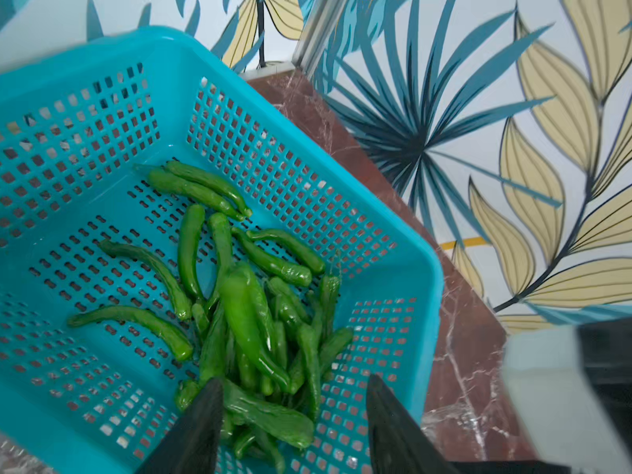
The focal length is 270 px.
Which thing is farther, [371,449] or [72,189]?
[72,189]

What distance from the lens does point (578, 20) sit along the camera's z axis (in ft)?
1.019

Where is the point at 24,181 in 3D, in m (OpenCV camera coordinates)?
(-0.218, -0.039, 0.178)

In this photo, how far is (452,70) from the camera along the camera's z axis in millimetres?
399

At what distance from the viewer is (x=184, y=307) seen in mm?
229

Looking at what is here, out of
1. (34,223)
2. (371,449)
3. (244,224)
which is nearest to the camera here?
(371,449)

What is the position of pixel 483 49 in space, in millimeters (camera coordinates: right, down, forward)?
(216, -230, 368)

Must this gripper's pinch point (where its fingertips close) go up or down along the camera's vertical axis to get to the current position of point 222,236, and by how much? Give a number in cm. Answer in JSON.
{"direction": "up", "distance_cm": 5.1}

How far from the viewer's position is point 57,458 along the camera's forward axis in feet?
0.360

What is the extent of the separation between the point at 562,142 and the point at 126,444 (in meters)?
0.521

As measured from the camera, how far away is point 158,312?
23.1 cm

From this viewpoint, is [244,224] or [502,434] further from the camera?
[502,434]

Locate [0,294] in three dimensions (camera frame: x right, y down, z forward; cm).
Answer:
(-23.2, 3.9, 17.4)

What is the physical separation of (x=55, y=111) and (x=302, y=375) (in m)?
0.272

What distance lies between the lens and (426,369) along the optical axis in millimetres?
224

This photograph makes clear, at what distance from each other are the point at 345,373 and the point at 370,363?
0.090 feet

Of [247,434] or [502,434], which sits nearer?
[247,434]

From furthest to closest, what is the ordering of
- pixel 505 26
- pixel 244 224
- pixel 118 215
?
1. pixel 505 26
2. pixel 244 224
3. pixel 118 215

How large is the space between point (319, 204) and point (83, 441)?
9.46 inches

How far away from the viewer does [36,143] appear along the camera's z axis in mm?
175

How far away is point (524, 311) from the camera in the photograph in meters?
0.507

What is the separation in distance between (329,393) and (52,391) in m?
0.204

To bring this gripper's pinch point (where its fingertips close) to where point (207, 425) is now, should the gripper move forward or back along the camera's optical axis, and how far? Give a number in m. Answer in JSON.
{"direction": "back", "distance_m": 0.019}

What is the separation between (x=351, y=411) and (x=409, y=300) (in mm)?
110

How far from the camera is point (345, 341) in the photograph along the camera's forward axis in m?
0.274

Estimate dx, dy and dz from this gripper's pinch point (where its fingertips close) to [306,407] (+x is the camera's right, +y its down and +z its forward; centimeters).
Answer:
(-0.1, 8.8, 13.6)

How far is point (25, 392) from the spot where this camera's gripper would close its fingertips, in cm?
13.2
